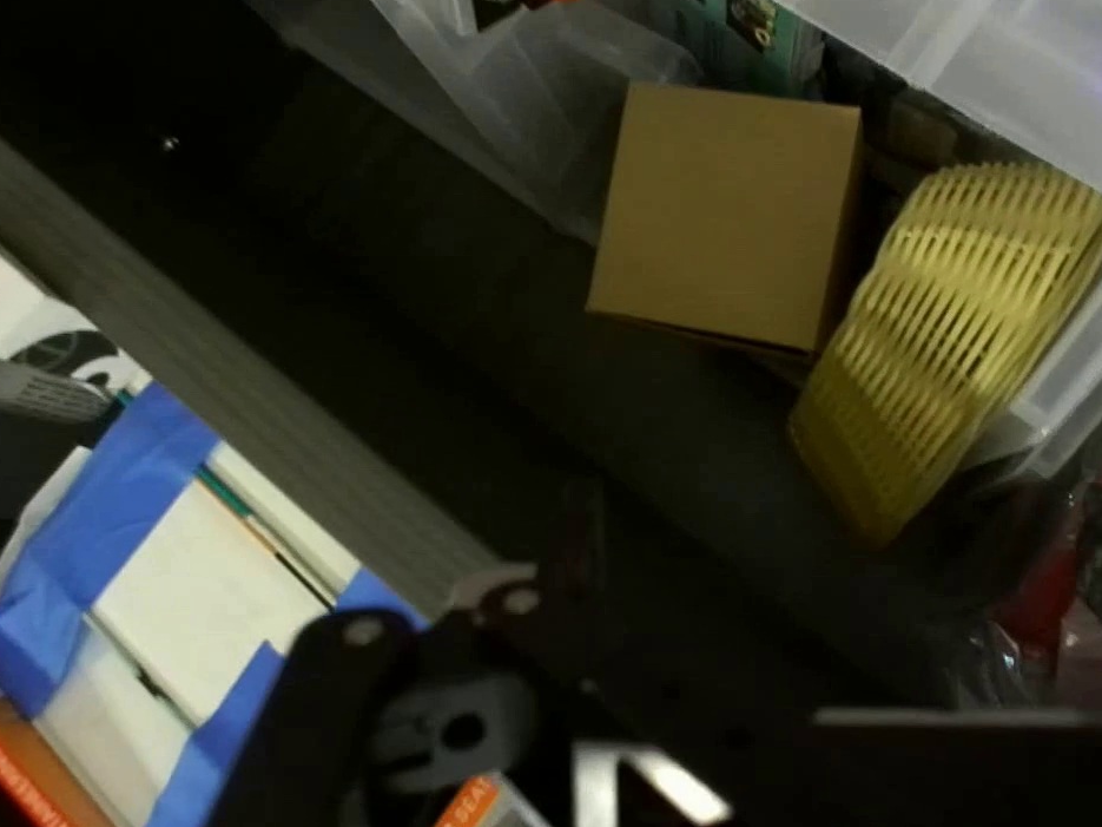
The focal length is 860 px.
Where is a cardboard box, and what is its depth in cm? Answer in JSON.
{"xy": [726, 215], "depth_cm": 36.1}
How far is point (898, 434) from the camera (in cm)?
30.8
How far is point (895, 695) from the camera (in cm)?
51.9
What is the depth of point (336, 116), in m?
0.669
